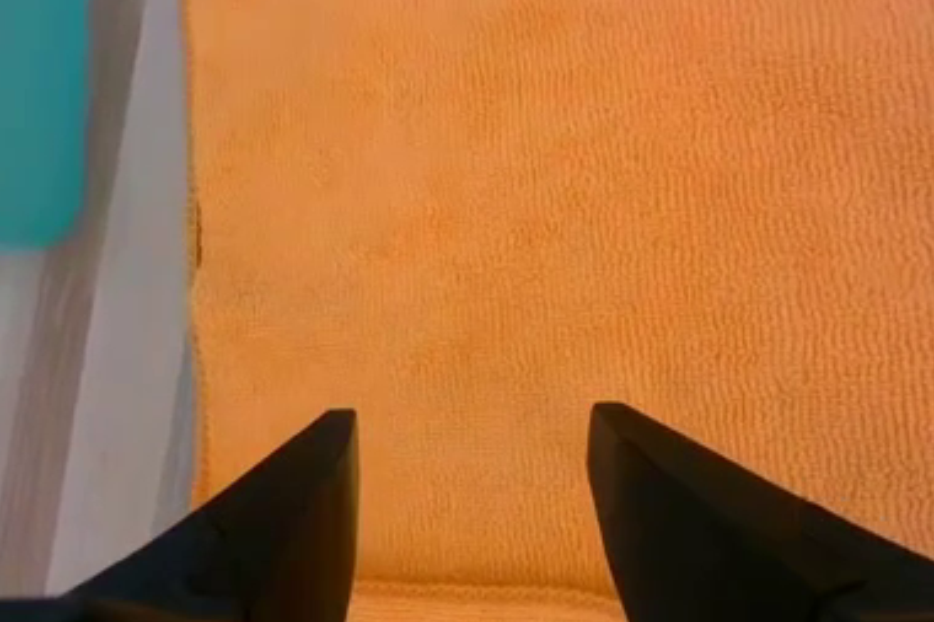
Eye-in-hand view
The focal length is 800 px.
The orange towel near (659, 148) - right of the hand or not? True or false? true
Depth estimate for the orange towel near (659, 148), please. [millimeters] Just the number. 192
